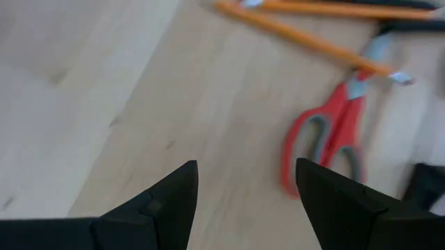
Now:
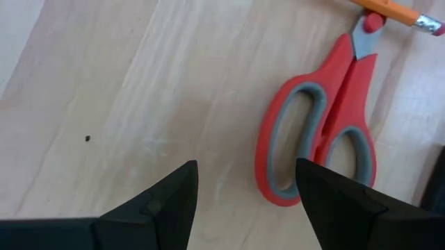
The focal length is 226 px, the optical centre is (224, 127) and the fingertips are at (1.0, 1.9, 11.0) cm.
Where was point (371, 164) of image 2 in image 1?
[362, 175]
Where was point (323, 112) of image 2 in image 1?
[328, 135]
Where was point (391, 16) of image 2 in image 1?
[375, 71]
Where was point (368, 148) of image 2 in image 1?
[360, 163]
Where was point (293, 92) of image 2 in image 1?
[307, 121]
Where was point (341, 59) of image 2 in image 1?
[339, 99]
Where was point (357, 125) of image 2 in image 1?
[351, 145]
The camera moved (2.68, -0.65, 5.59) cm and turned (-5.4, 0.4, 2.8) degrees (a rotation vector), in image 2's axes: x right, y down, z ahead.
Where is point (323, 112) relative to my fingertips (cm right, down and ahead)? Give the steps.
Same point in image 1: (328, 135)
Lens distortion: small
Corrected for the turn = (328, 135) rotated by (5.4, -0.4, -2.8) degrees = (326, 109)
Parallax in x = 326 - 323 = 3 px, too small to triangulate
Estimated depth ≈ 12.2 cm
Right of the camera = (x - centre x) × depth / focal length = (323 - 224) × 12.2 / 226 = 5.3 cm
Down from the camera = (y - centre y) × depth / focal length = (112 - 127) × 12.2 / 226 = -0.8 cm
From the fingertips = (right, down, depth) - fingertips = (5.3, -0.8, 12.2) - (1.0, 1.9, 11.0) = (4.3, -2.7, 1.2) cm
Would the fingertips close on that exact spot? no
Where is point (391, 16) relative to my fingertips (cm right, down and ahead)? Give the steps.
Same point in image 1: (375, 71)
Lens distortion: small
Corrected for the turn = (375, 71) rotated by (5.4, -0.4, -2.8) degrees = (374, 41)
Parallax in y = 41 - 16 = 25 px
Pixels from centre = 41 - 127 = -86 px
Depth = (focal length × move down - pixels from centre × move ahead) / parallax = (226 × (-0.65) - (-86) × 5.59) / 25 = (-146.9 - (-480.74)) / 25 = 333.84 / 25 = 13.4 cm
Right of the camera ≈ 10.1 cm
Down from the camera ≈ -6.7 cm
From the fingertips = (right, down, depth) - fingertips = (10.1, -6.7, 13.4) - (1.0, 1.9, 11.0) = (9.1, -8.6, 2.4) cm
Would the fingertips close on that exact spot? no
